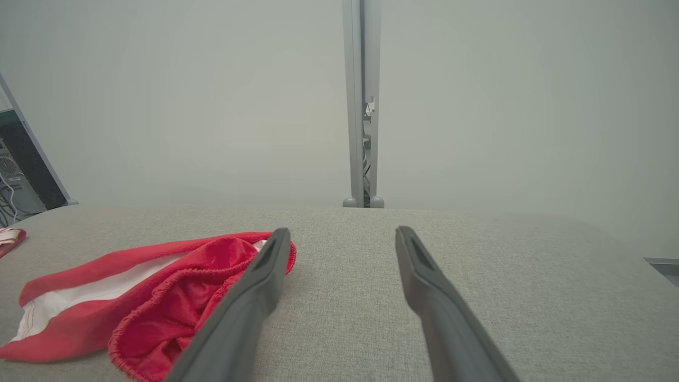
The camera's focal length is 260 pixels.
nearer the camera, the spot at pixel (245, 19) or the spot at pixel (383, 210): spot at pixel (383, 210)
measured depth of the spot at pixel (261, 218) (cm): 42
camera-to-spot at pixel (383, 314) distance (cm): 24
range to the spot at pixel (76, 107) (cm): 71
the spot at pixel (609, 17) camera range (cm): 46
